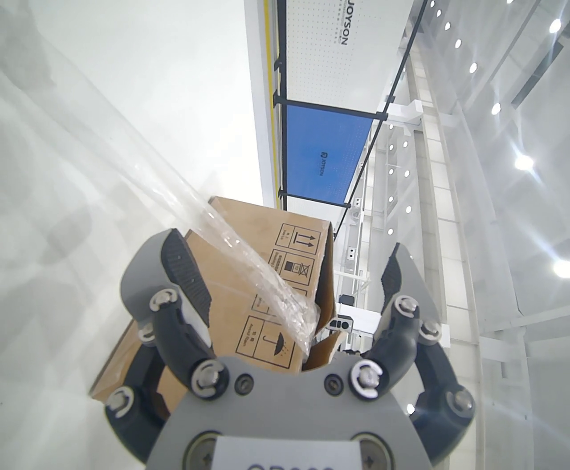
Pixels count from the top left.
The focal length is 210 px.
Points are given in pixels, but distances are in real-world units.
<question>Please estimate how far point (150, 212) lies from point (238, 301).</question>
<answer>12 centimeters</answer>
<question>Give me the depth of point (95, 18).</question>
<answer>11 centimeters</answer>
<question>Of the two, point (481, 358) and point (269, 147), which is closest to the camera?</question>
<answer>point (269, 147)</answer>
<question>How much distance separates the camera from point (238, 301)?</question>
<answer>21 centimeters</answer>
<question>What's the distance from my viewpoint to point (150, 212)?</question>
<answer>19 centimeters</answer>
